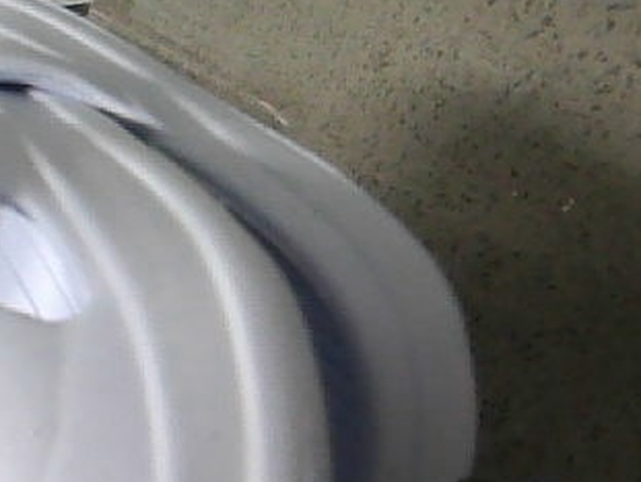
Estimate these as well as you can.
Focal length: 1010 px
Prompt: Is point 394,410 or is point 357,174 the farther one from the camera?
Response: point 357,174

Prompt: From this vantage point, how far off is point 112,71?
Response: about 15.8cm

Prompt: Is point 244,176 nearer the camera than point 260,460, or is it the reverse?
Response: point 260,460

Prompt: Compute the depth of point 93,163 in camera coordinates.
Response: about 13.4cm

